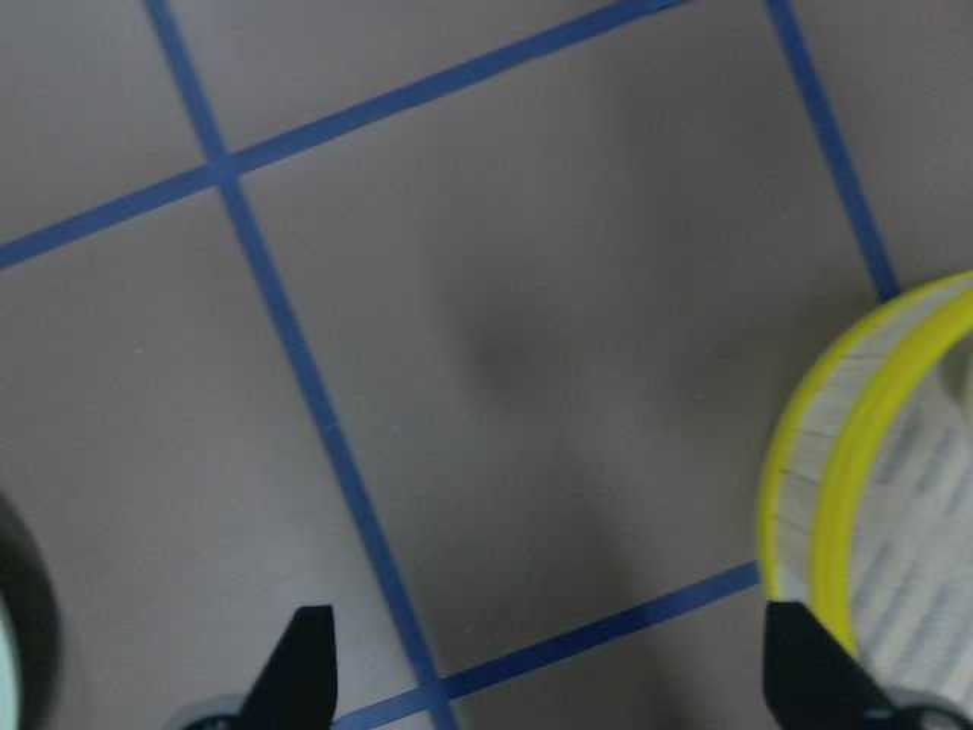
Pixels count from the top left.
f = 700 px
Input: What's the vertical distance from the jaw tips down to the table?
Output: 0.137 metres.
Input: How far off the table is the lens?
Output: 0.297 metres.
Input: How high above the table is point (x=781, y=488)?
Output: 0.020 metres.
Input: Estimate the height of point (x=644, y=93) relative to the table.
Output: 0.000 metres.
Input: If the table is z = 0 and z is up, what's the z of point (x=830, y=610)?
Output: 0.068 metres.
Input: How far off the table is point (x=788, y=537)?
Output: 0.032 metres.
